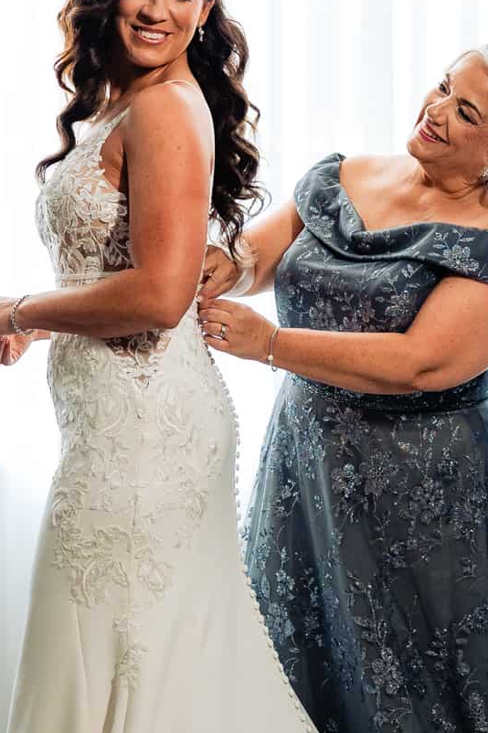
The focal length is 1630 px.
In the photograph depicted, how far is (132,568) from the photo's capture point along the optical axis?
2.36 metres

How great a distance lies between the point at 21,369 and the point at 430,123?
4.37 ft

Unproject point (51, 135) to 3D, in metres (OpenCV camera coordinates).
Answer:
(-0.43, -0.51, 3.72)

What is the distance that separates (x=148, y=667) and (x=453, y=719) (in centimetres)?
69

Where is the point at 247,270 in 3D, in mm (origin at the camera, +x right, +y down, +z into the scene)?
(7, -168, 2896)

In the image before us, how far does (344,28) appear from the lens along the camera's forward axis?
3683mm

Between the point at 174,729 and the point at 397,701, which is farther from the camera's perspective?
the point at 397,701

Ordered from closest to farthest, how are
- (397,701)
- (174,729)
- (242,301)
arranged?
(174,729) → (397,701) → (242,301)

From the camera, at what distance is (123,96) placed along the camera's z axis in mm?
2476

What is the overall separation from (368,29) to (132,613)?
5.73 ft

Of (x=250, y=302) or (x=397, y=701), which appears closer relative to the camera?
(x=397, y=701)

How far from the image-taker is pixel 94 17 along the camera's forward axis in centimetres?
241

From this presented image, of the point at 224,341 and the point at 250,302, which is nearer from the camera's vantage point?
the point at 224,341

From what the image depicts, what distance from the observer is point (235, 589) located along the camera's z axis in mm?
2435

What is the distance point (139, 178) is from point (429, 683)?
1.02m

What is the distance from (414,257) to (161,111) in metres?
0.57

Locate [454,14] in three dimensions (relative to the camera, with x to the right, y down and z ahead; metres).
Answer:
(0.47, -0.79, 3.67)

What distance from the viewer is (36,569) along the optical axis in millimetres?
2442

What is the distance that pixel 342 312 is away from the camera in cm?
275

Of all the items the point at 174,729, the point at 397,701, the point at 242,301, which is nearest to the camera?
the point at 174,729

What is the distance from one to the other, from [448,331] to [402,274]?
0.13 metres

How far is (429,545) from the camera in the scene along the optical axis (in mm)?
2763

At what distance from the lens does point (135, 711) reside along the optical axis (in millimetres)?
2295
